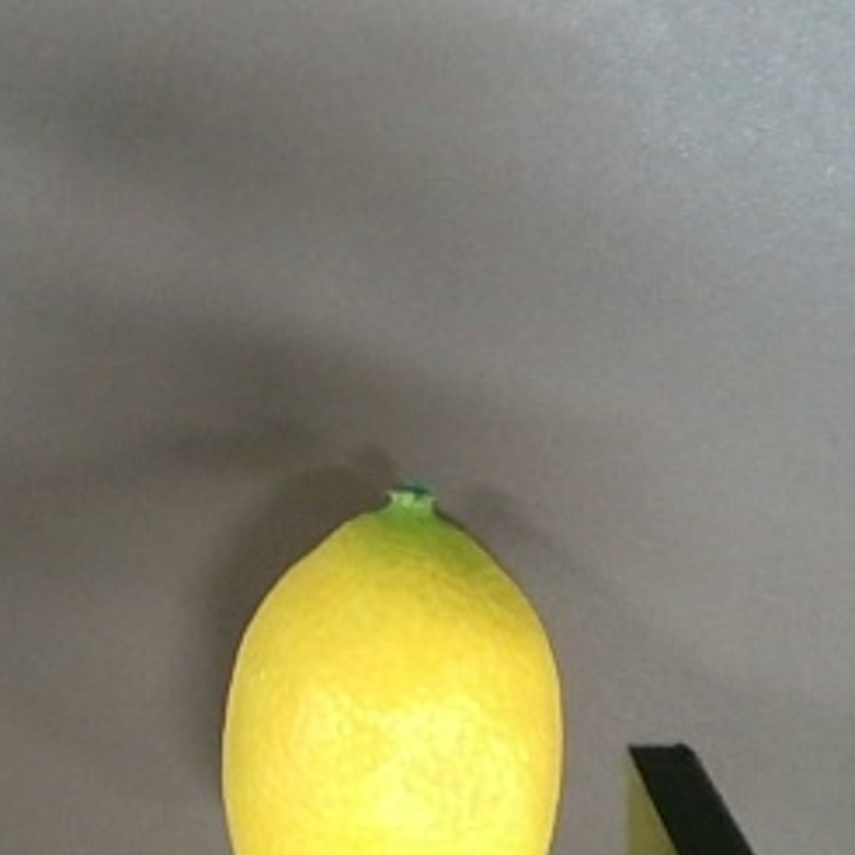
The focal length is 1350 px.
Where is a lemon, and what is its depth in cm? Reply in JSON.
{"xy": [394, 689], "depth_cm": 21.2}
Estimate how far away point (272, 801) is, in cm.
21.7
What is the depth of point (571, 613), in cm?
26.6
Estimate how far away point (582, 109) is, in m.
0.250
